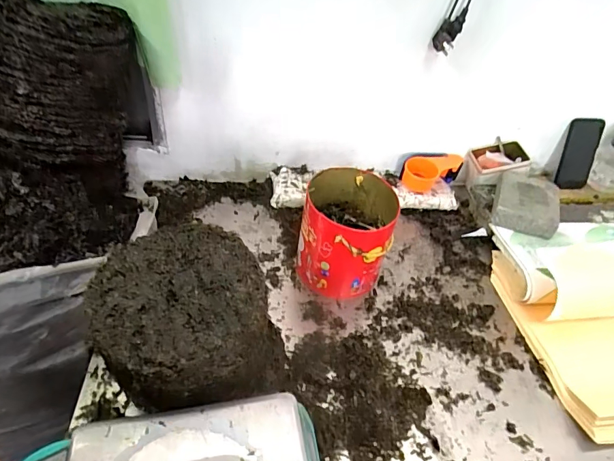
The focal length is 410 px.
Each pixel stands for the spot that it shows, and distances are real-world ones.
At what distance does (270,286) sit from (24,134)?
48.0 centimetres

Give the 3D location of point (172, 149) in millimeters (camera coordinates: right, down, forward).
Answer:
(-337, -202, 1030)

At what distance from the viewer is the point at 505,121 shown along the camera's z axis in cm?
96.3

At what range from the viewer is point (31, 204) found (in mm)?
647

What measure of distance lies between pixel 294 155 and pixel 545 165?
2.087ft

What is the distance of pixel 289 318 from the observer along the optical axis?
2.438 feet

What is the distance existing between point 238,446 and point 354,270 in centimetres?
36.3

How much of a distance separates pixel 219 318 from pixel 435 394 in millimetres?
395

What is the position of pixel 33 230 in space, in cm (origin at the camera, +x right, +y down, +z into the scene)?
(-42.0, 0.1, 62.6)

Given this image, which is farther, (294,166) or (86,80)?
(294,166)

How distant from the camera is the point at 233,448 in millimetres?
424

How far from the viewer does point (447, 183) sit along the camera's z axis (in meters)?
1.022

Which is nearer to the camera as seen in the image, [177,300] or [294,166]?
[177,300]

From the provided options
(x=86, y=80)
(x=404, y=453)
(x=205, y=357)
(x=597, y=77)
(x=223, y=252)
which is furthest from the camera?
(x=597, y=77)

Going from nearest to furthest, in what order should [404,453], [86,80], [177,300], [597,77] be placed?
[177,300]
[404,453]
[86,80]
[597,77]

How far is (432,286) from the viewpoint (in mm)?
829

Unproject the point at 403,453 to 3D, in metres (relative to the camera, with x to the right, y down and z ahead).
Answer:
(0.138, 0.319, 0.596)

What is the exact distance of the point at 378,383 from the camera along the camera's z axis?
2.182 ft

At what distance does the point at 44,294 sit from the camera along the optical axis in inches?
23.38

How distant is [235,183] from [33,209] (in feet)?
1.473

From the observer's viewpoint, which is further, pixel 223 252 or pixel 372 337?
pixel 372 337

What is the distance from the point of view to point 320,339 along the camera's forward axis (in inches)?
28.20

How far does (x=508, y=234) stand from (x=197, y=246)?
0.647 m
